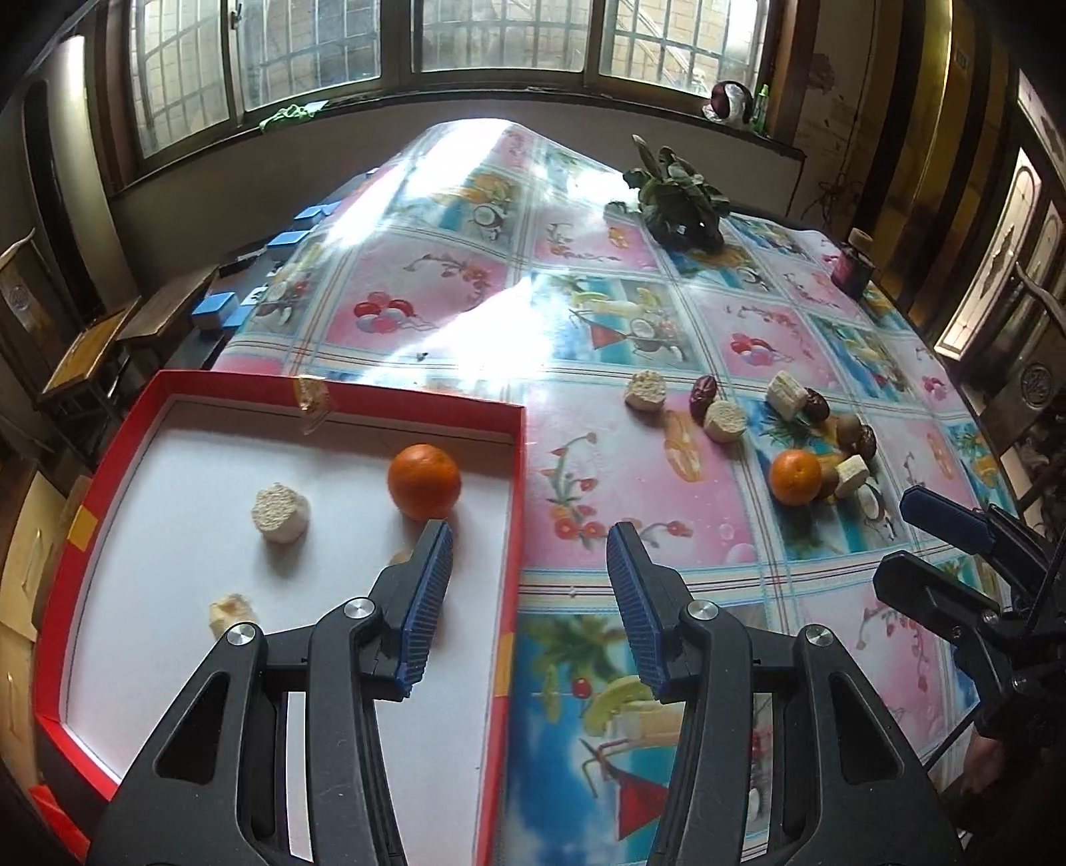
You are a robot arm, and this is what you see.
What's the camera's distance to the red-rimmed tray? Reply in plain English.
Around 200 millimetres.
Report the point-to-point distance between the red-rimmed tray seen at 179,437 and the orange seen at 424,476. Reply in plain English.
Just about 189 millimetres.
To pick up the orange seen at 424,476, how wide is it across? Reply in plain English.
Just about 33 millimetres.
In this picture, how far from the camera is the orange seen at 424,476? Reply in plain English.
I'd estimate 173 millimetres.
